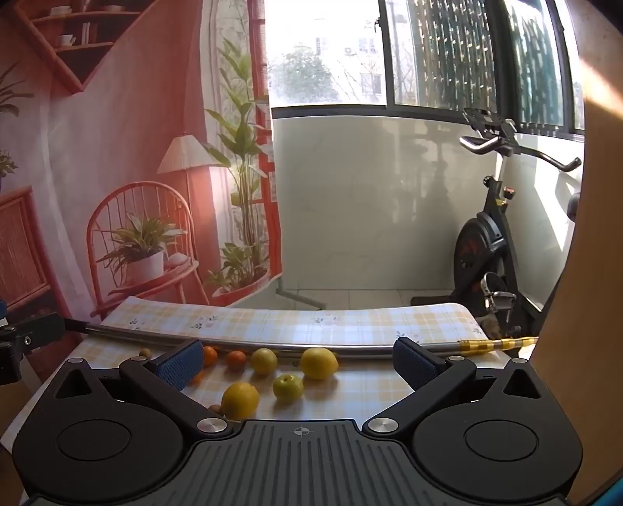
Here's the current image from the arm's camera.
Could you tell me how far apart point column 169, row 152 and point column 205, row 212 really are?
A. 41 centimetres
B. 61 centimetres
C. 27 centimetres
C
Quick one: depth of point column 205, row 212?
A. 159 centimetres
B. 104 centimetres
B
Quick sanity check: point column 169, row 152 more than 40 centimetres out from the camera?
A. No
B. Yes
B
Need depth of point column 419, row 393 from the camera.
A. 14 centimetres
B. 7 centimetres
B
